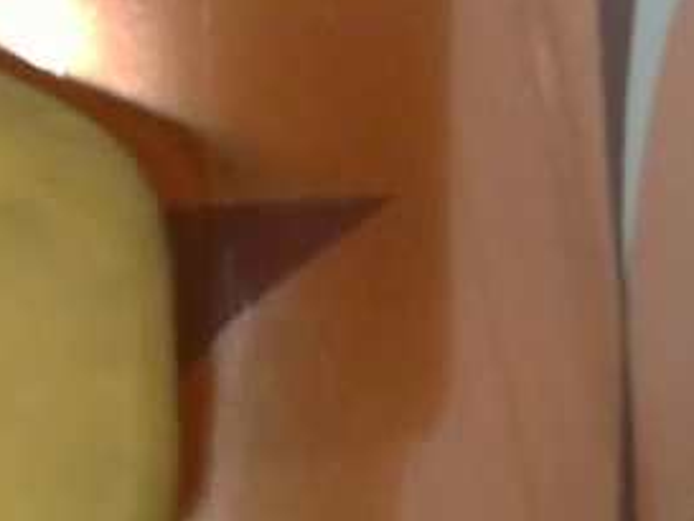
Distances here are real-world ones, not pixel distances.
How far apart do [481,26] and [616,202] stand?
0.01 m

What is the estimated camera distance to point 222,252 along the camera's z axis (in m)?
0.05

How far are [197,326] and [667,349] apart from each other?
2.6 cm

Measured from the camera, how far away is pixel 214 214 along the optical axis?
0.159 ft

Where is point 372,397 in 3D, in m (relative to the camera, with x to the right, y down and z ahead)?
(0.001, 0.007, 0.050)

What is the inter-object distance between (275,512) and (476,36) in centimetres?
2.6

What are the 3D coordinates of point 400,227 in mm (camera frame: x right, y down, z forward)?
(3, -2, 49)

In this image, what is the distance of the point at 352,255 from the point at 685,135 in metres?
0.02

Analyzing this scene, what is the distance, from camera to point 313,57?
0.157 ft

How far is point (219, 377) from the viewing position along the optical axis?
49 mm

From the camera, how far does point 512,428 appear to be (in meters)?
0.05

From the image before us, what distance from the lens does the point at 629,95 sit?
5.4 centimetres

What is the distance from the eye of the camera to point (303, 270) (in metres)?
0.05

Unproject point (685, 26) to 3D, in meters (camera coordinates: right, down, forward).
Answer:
(0.019, -0.013, 0.055)

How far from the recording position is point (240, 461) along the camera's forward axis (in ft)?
0.16

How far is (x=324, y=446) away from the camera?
0.163 ft
